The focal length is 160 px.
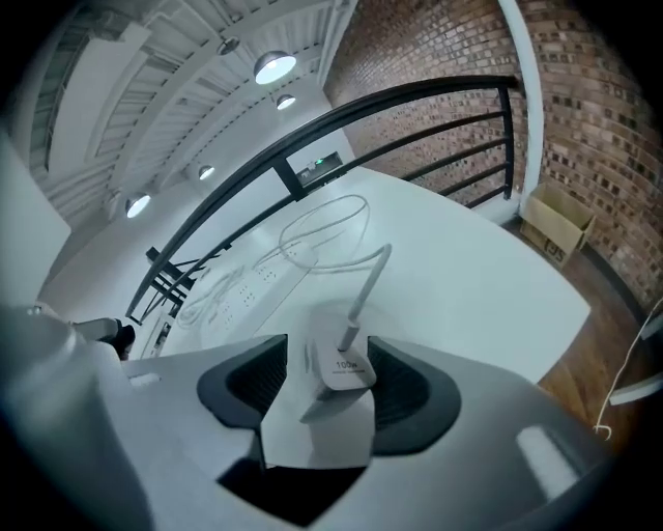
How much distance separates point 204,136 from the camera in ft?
9.847

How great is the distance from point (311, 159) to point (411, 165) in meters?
3.600

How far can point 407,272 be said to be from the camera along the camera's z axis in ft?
0.465

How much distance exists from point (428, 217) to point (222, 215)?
6.305 m

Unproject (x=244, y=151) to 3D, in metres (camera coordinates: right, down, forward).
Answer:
(-2.660, -3.460, 3.981)

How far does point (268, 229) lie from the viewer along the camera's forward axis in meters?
0.463

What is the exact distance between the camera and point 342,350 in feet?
0.255

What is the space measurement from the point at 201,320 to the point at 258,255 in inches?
7.80

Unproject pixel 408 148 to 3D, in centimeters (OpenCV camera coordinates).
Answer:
(117.6, -167.4, 187.6)

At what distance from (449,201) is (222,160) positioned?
6.144 meters

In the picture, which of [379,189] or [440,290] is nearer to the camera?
[440,290]

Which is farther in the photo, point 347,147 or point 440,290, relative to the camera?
point 347,147

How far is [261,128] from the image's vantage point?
3.657 metres

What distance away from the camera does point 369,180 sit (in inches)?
13.63

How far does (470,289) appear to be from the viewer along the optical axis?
0.101 meters

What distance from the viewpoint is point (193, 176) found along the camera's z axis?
13.079 ft

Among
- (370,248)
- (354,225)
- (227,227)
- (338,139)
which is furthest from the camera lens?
(227,227)
